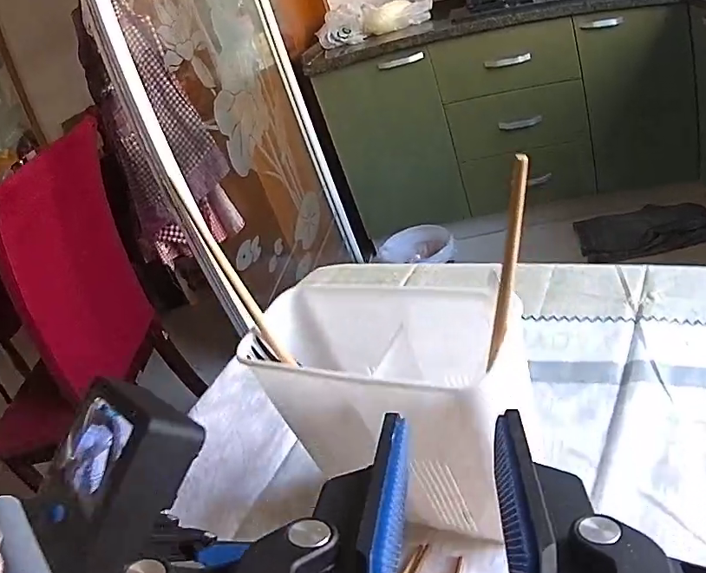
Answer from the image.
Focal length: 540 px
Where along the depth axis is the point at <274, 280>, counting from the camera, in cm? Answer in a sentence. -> In this image, the depth of the point at <274, 280> is roughly 131.6 centimetres.
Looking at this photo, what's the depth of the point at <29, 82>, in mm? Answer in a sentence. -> From where the picture was taken, the point at <29, 82> is about 2427 millimetres away.
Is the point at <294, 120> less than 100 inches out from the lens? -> yep
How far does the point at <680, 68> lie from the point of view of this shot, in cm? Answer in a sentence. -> Along the camera's viewing axis, the point at <680, 68> is 139.2 centimetres out.
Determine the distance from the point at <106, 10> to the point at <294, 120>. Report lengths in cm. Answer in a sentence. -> The direct distance between the point at <106, 10> and the point at <294, 120> works out to 89.2 centimetres.
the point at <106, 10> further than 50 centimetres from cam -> yep
